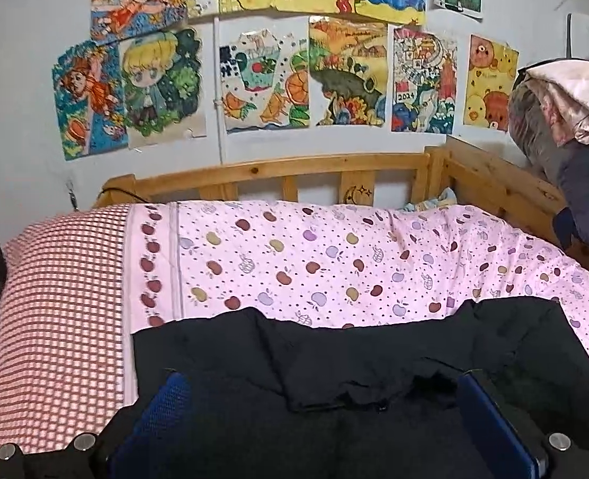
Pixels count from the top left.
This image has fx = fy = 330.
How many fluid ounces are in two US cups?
16 fluid ounces
Determine whether the spot at pixel [438, 79] is positioned farther from the camera than the large black garment at pixel [354, 361].
yes
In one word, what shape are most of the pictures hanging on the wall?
Rectangular
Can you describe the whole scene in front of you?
A black garment is spread out on a bed that has a pink fruit-print cover and a red-and-white checked fabric on the left. Behind the bed is a wooden rail, and colorful cartoon-style pictures hang on the pale wall above it. More fabric is piled or hanging at the right side, and parts of your gripper show at the bottom corners.
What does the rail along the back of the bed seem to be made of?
Light-colored wood
